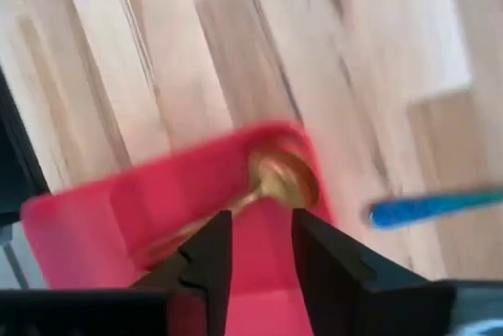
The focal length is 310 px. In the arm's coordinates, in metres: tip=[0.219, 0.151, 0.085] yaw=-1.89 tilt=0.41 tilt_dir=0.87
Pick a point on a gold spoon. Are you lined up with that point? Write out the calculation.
Gold spoon: at (280, 181)
Spot straight below the gripper: (305, 171)
Error right in the picture ≈ -0.015 m
Error up in the picture ≈ -0.007 m
Picture right, in the arm's axes = (cos(yaw), sin(yaw)) = (cos(-1.89), sin(-1.89)) = (-0.314, -0.949)
Picture up, in the arm's axes = (-sin(yaw), cos(yaw)) = (0.949, -0.314)
Move = error right · picture right + error up · picture up = -0.015 · (-0.314, -0.949) + (-0.007) · (0.949, -0.314) = (-0.002, 0.016) m
Target = tip + move = (0.219, 0.151) + (-0.002, 0.016) = (0.217, 0.167) m
Distance to move = √((-0.002)² + 0.016²) = 0.016 m
Lined up (within 0.02 m)? 0.016 < 0.02, so yes
